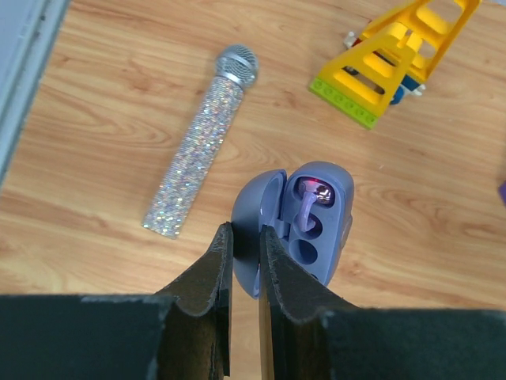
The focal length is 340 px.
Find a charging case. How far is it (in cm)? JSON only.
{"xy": [266, 206], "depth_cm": 13.8}
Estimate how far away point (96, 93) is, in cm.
39.9
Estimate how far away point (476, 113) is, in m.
0.472
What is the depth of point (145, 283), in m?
0.379
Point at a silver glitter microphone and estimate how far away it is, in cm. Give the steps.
Pixel: (236, 66)
Endpoints: (161, 234), (246, 47)
Apparent size = sqrt((246 - 161)**2 + (234 - 47)**2) = 205 px
Real size ~ 22.6 cm
Distance from the camera = focal length * real size / apparent size = 340 * 22.6 / 205 = 37.5 cm
